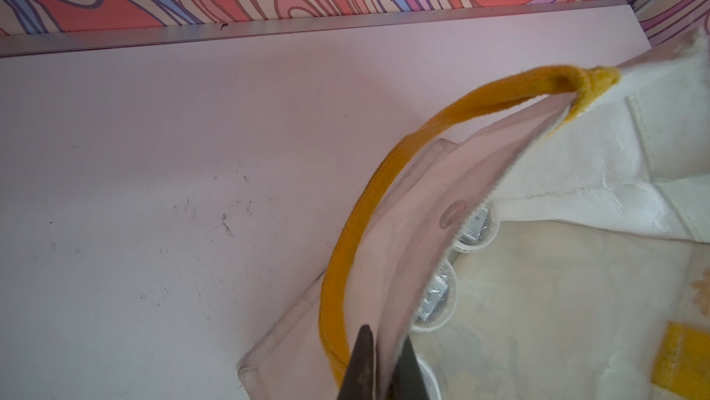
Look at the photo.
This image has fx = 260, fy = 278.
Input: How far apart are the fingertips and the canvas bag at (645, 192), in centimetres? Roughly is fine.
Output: 20cm in a straight line.
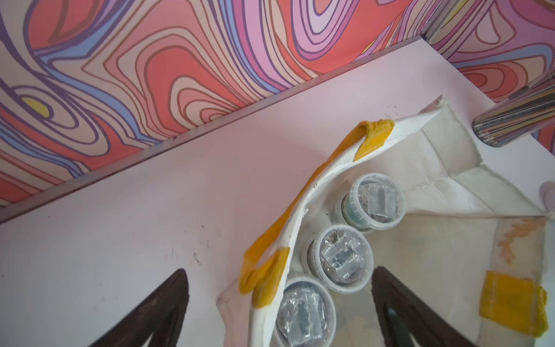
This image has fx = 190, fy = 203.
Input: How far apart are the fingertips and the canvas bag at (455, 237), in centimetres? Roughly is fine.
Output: 25cm in a straight line.
